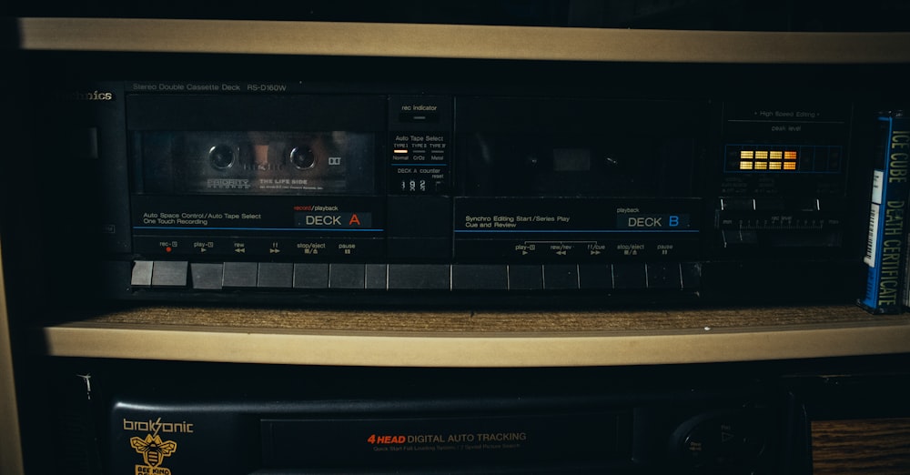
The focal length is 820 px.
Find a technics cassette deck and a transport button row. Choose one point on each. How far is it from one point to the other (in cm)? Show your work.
Technics cassette deck: at (468, 186), depth ≈ 43.8 cm
Transport button row: at (414, 274), depth ≈ 44.2 cm
Difference across the image ≈ 5.6 cm
Depth difference = 44.2 − 43.8 = 0.4 cm
Distance = √(difference across the image² + depth difference²) = √(5.6² + 0.4²) = 5.6 cm
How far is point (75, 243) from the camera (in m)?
0.435
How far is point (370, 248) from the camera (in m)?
0.440
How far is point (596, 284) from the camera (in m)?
0.442
